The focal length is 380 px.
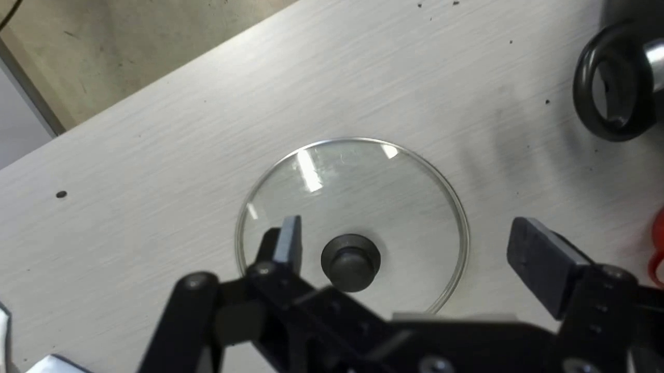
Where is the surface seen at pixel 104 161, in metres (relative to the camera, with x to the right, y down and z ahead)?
(-0.242, -0.027, 0.406)

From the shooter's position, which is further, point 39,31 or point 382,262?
point 39,31

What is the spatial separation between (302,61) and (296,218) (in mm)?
251

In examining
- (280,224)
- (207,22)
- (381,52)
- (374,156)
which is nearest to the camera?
(381,52)

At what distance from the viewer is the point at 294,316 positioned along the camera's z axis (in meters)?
0.094

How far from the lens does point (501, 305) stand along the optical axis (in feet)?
1.422

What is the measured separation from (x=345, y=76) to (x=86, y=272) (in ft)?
1.223

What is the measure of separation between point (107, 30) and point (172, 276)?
123.2 cm

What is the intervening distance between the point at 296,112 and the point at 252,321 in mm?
292

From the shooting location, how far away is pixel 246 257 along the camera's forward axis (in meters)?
0.433

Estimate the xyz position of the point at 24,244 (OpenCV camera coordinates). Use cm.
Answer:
(-35.5, 6.6, 43.9)

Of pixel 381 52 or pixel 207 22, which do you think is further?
pixel 207 22

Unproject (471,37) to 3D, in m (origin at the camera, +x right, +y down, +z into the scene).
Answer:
(0.129, -0.139, 0.353)

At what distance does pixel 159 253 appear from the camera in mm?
435

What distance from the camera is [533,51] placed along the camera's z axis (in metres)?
0.354

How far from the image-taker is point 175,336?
87 millimetres

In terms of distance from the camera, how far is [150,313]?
18.11 inches

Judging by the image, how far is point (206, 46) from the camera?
51.87 inches

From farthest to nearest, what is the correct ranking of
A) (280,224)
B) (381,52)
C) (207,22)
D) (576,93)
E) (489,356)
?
(207,22) → (280,224) → (381,52) → (576,93) → (489,356)

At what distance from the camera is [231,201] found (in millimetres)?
413

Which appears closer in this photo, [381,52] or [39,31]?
[381,52]

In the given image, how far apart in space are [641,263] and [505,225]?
0.157 meters

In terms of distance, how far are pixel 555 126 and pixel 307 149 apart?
246mm
